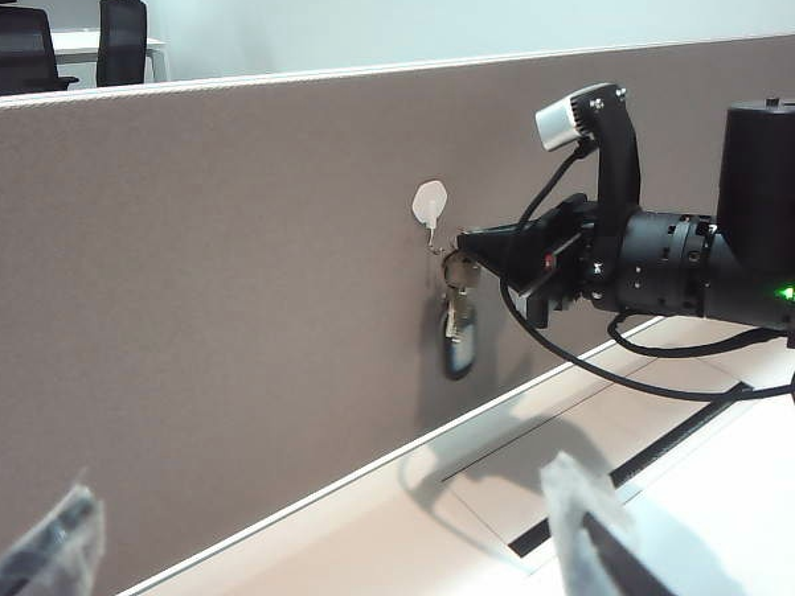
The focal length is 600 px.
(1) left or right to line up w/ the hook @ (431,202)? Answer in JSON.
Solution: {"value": "right"}
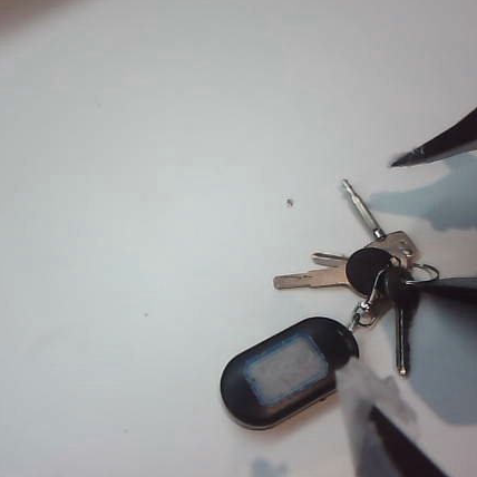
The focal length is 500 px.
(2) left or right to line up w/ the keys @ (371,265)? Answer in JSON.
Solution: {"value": "right"}
